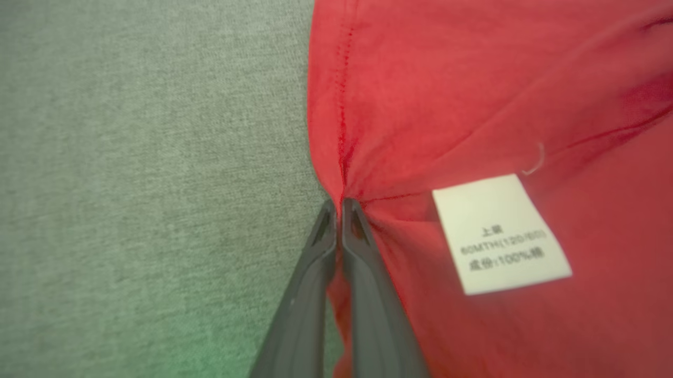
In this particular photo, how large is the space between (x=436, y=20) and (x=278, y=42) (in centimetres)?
7.3

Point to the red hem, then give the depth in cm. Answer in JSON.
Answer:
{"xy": [342, 158], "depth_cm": 9.8}

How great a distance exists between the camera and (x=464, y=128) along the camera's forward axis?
0.101 m

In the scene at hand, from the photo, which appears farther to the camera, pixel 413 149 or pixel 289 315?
pixel 413 149

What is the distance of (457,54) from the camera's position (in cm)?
11.0

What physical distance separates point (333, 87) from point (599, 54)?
116 mm

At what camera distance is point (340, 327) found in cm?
8.7

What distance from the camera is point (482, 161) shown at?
0.095 meters

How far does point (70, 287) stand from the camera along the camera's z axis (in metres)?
0.085

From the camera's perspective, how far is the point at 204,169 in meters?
0.097

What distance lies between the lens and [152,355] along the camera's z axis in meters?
0.083

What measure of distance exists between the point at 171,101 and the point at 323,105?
2.46 inches

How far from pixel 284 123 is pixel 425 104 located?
0.191ft

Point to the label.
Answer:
[499,233]

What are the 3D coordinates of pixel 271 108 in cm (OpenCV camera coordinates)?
(-2.7, -3.9, 10.5)

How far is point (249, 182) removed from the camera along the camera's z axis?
0.318 feet

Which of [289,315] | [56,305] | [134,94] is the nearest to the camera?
[289,315]

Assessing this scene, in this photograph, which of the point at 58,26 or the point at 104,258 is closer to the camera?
the point at 104,258

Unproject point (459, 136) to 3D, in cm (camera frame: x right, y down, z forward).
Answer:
(4.8, -2.6, 10.0)
